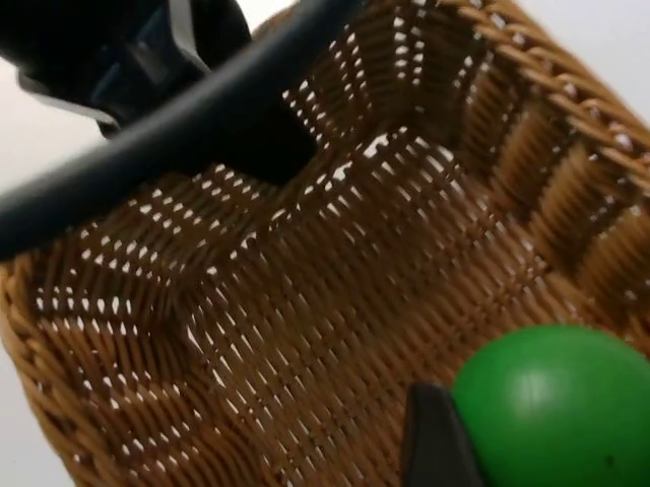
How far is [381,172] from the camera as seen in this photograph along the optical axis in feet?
0.849

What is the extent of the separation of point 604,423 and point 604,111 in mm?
115

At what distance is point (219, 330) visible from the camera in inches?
10.14

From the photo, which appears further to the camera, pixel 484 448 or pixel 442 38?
pixel 442 38

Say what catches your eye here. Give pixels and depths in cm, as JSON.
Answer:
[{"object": "green ball", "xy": [554, 406], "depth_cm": 10.5}]

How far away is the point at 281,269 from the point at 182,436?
7.6 cm

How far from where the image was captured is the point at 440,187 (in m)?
0.253

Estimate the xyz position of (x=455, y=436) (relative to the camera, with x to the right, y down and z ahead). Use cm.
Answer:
(2.0, 2.7, 9.6)

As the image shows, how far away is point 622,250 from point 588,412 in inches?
4.59

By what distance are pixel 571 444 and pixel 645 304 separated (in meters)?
0.128

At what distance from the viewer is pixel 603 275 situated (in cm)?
21.8

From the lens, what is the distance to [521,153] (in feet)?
0.728

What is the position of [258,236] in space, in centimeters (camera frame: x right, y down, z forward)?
(-2.8, -1.0, 26.3)

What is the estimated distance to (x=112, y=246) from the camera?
233 millimetres

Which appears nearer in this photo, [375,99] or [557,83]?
[557,83]

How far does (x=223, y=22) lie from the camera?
0.171 meters

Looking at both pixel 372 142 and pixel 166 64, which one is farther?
pixel 372 142

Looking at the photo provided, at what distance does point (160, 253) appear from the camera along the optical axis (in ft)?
0.811
